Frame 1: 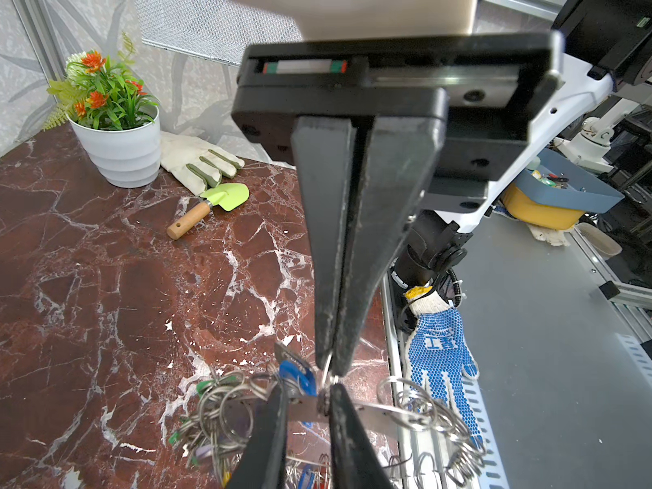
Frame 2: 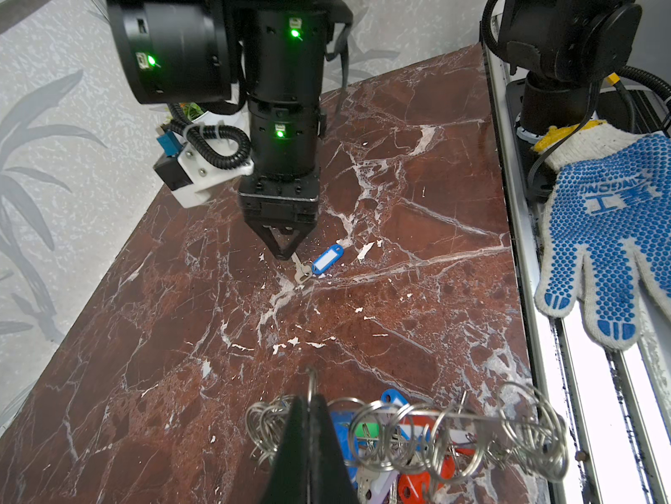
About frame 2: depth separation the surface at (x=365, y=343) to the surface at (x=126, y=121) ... 13 in
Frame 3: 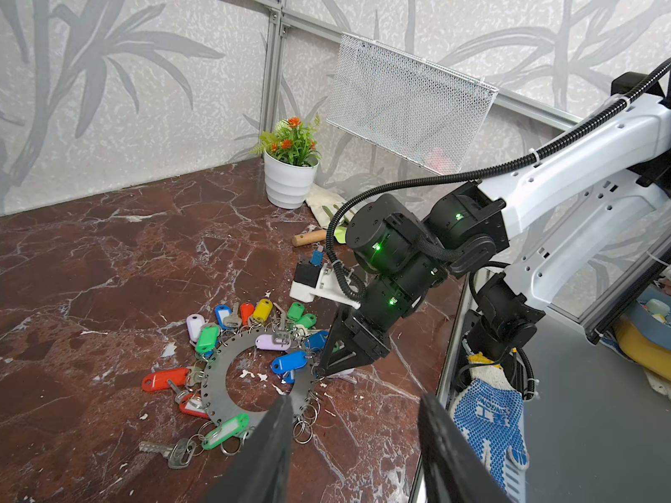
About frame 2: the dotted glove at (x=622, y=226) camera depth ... 10 in
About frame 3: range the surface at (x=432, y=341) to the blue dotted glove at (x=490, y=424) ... 6 in
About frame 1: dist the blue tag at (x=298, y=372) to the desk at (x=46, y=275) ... 17 in
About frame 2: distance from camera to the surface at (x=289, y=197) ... 9 in
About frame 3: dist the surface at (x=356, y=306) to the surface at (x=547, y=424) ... 15 in
